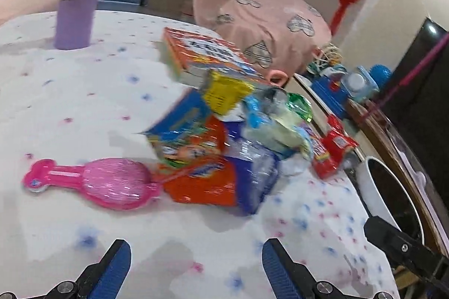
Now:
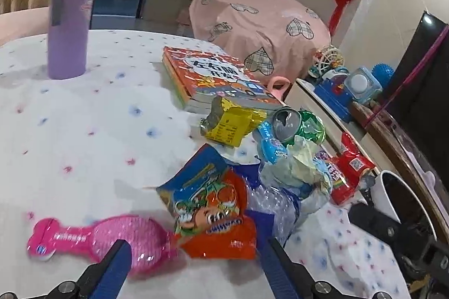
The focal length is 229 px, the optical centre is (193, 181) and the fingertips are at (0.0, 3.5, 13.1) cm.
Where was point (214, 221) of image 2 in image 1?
[197, 156]
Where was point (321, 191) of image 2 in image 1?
[301, 155]
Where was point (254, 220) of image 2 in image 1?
[234, 166]
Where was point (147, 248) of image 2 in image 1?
[134, 185]
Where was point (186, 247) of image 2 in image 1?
[170, 188]
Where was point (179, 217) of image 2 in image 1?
[164, 152]
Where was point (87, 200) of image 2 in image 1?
[82, 145]
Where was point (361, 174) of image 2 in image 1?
[344, 151]
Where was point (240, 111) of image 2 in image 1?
[229, 81]
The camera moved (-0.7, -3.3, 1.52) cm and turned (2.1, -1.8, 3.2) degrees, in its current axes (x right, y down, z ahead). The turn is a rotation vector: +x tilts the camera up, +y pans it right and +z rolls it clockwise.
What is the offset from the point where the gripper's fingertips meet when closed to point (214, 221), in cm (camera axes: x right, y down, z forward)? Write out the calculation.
In image 1: (197, 156)
Lens distortion: small
Corrected for the turn = (197, 156) rotated by (-2.1, 1.8, -3.2) degrees = (203, 164)
Parallax in y = 164 - 221 = -57 px
Pixels from centre = 164 - 181 = -17 px
Depth = (focal length * move down - pixels from centre * move ahead) / parallax = (229 * (-3.3) - (-17) * 1.52) / (-57) = (-755.7 - (-25.84)) / (-57) = -729.86 / (-57) = 12.8 cm
Right of the camera = (x - centre x) * depth / focal length = (214 - 193) * 12.8 / 229 = 1.2 cm
Down from the camera = (y - centre y) * depth / focal length = (221 - 181) * 12.8 / 229 = 2.2 cm
Offset = (right, down, depth) - fingertips = (1.2, 2.2, 12.8) - (0.0, 3.5, 13.1) = (1.2, -1.3, -0.3) cm
Between the fingers? maybe
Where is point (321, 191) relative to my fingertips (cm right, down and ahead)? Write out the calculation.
In image 1: (301, 155)
Lens distortion: too large to triangulate
Estimated depth ~ 18.8 cm
Right of the camera ~ 11.8 cm
Down from the camera ~ 0.9 cm
Offset = (right, down, depth) - fingertips = (11.8, 0.9, 18.8) - (0.0, 3.5, 13.1) = (11.8, -2.6, 5.7) cm
Between the fingers? no
